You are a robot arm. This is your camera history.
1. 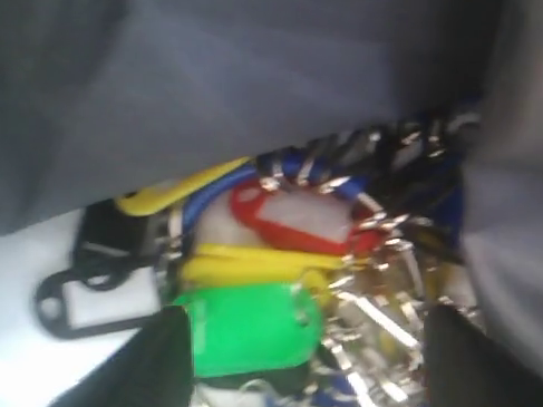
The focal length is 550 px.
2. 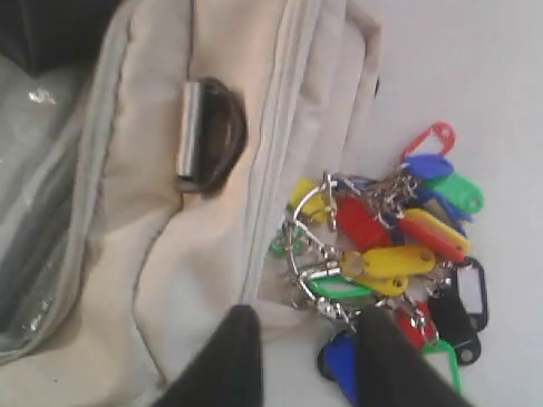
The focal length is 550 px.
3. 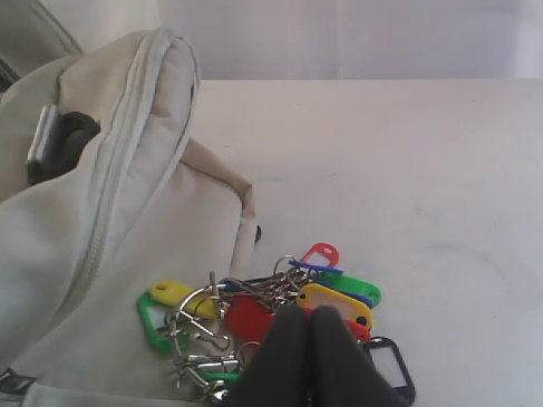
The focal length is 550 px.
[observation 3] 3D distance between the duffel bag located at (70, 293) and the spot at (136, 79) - 11.4 centimetres.
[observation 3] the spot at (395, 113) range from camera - 60.7 centimetres.
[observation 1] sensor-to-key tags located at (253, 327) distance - 15.6 centimetres.
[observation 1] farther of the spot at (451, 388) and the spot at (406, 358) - The spot at (406, 358).
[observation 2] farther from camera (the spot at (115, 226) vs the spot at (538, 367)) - The spot at (538, 367).
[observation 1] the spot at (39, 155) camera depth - 12.9 centimetres.
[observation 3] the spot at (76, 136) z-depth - 24.7 centimetres.
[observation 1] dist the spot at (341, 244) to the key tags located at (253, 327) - 3.5 centimetres.
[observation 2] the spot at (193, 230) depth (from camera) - 21.9 centimetres.
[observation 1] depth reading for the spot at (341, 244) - 16.0 centimetres.
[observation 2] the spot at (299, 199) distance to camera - 34.1 centimetres.
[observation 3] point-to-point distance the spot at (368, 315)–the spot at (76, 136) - 19.0 centimetres.
